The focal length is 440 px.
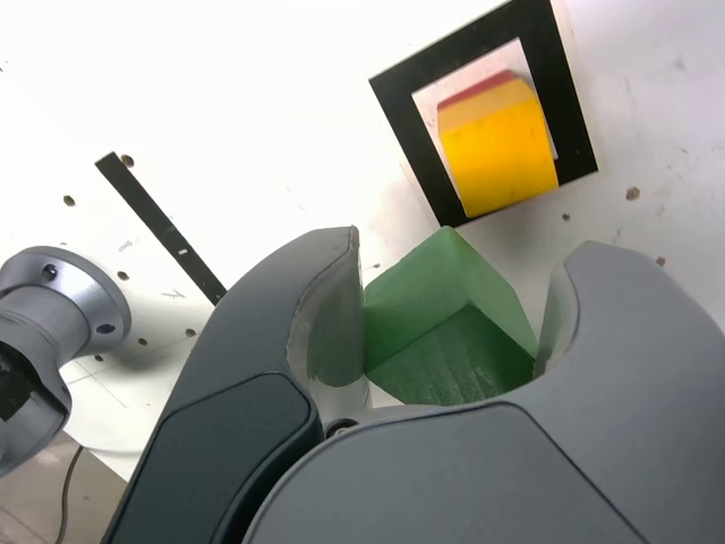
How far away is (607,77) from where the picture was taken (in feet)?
0.755

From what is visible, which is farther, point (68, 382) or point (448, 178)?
point (68, 382)

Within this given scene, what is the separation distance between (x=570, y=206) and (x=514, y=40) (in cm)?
10.3

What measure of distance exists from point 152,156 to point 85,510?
8.142 ft

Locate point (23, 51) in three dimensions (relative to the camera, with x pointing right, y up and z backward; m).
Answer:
(-0.202, 0.133, -0.264)

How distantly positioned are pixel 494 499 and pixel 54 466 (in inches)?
97.56

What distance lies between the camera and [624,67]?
8.92 inches

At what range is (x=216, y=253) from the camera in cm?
32.5

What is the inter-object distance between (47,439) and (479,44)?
0.376 m

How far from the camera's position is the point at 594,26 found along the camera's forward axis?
0.718 ft

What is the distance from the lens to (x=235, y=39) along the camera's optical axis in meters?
0.244

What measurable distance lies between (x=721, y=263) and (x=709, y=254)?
11 mm

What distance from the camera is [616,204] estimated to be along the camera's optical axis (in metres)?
0.266

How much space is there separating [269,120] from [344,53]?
6.0 cm

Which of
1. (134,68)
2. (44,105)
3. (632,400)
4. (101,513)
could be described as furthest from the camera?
(101,513)

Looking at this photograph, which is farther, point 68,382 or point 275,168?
point 68,382

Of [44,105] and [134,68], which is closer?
[134,68]

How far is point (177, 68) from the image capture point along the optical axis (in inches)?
10.12

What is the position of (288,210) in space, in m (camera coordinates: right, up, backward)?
(-0.048, 0.042, -0.298)

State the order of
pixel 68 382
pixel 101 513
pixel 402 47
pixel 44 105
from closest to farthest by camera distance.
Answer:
pixel 402 47
pixel 44 105
pixel 68 382
pixel 101 513

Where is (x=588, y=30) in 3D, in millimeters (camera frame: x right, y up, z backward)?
(115, 122, -220)

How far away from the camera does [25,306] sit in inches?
12.61

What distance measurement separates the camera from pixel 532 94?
170 millimetres
